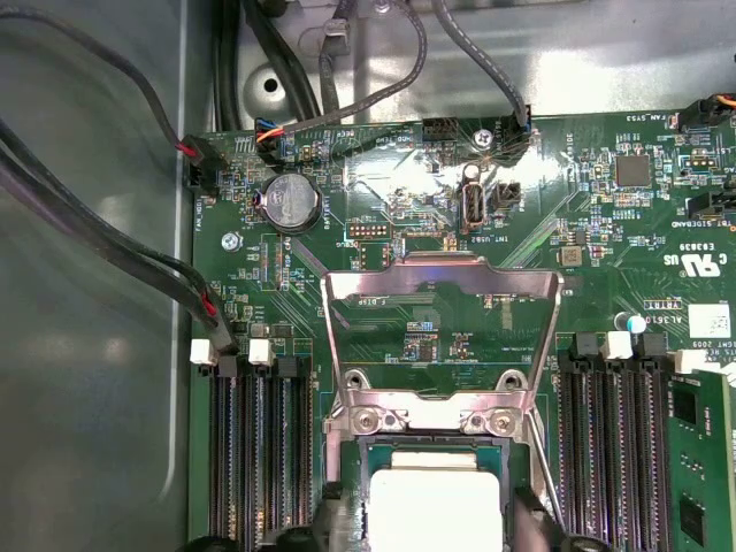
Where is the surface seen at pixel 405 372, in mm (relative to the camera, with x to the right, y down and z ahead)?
(13, 33, 163)

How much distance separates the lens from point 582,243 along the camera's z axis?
160 mm

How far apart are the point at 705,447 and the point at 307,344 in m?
0.127

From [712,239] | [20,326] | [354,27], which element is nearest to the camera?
[20,326]

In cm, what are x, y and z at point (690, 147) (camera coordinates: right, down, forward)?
(11.3, -4.7, 15.9)

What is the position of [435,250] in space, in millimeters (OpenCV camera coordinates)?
(24, -11, 166)

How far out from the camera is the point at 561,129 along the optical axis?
0.164m

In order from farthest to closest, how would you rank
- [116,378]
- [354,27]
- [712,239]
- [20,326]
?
[354,27], [712,239], [116,378], [20,326]

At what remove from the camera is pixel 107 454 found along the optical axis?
0.131 metres

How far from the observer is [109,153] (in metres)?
0.134

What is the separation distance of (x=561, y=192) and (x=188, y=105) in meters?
0.145

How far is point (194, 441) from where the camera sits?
167 millimetres

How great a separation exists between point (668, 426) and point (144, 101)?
0.203 meters

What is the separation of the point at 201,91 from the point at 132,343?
0.107m

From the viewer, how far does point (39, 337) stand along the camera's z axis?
10.7cm

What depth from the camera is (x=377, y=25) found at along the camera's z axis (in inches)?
7.46

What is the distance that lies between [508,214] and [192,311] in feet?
0.364

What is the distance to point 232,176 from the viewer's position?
176mm

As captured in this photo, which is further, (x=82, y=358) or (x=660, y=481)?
(x=660, y=481)

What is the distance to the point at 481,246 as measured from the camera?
164 mm

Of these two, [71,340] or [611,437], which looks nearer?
[71,340]

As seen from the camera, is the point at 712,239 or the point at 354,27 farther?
the point at 354,27

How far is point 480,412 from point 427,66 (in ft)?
0.445
